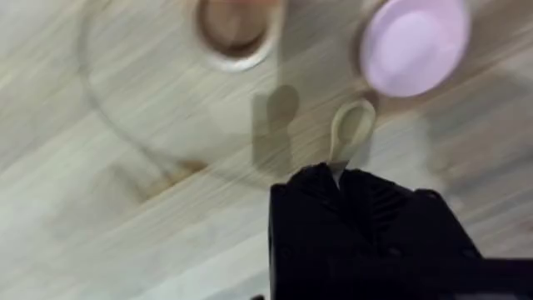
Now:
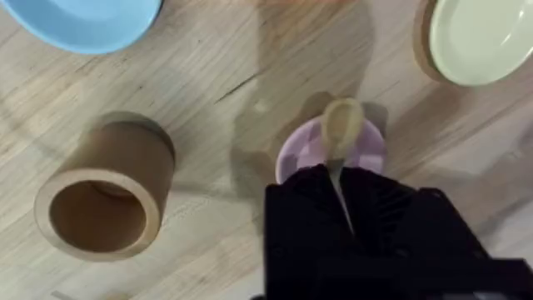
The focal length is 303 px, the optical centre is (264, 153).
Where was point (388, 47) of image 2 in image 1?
out of view
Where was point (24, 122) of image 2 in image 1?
out of view
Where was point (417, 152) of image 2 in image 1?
[488, 51]
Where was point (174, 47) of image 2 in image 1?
out of view
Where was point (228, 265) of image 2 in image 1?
[296, 147]
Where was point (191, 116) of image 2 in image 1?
out of view
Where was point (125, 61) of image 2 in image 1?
out of view
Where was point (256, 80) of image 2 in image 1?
out of view
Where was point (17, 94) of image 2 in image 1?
out of view
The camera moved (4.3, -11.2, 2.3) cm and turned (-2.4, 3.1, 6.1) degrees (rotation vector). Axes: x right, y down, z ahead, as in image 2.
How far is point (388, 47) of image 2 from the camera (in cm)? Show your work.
Match in image 1: out of view, so can't triangulate
Depth: about 19.2 cm
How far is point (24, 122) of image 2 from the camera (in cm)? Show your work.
Match in image 1: out of view, so can't triangulate
Depth: about 18.0 cm
